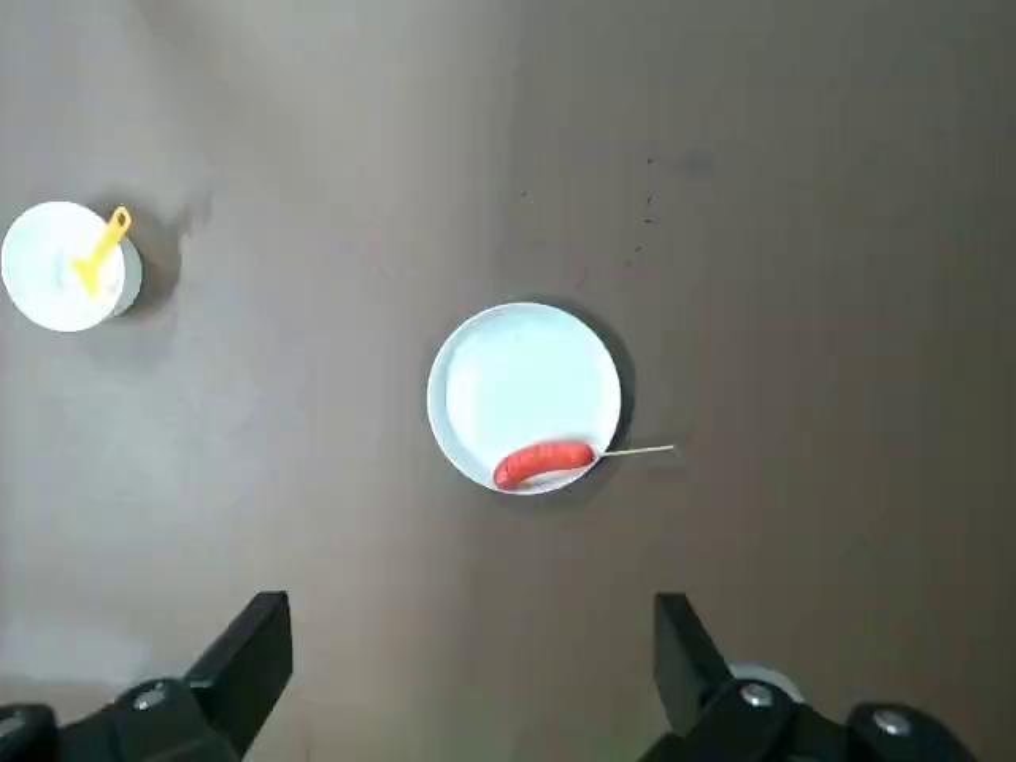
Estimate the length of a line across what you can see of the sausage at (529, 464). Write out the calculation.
Real size ≈ 9.3 cm
Edges: (494, 476), (588, 446)
Size in pixels = sqrt((588 - 494)^2 + (476 - 446)^2) = 99 px
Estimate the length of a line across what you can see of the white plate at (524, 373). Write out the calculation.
Real size ≈ 18.4 cm
Edges: (430, 426), (609, 355)
Size in pixels = sqrt((609 - 430)^2 + (426 - 355)^2) = 193 px
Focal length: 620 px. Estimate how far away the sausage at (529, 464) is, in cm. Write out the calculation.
Distance = focal length * real size / size in pixels = 620 * 9.3 / 99 = 58.2 cm
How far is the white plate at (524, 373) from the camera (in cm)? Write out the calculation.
Distance = focal length * real size / size in pixels = 620 * 18.4 / 193 = 59.1 cm
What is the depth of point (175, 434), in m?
0.624
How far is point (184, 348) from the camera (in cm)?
61.5
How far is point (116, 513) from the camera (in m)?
0.636
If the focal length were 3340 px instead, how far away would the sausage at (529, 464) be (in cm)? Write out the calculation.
Distance = focal length * real size / size in pixels = 3340 * 9.3 / 99 = 313.8 cm
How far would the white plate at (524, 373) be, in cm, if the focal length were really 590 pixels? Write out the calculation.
Distance = focal length * real size / size in pixels = 590 * 18.4 / 193 = 56.2 cm
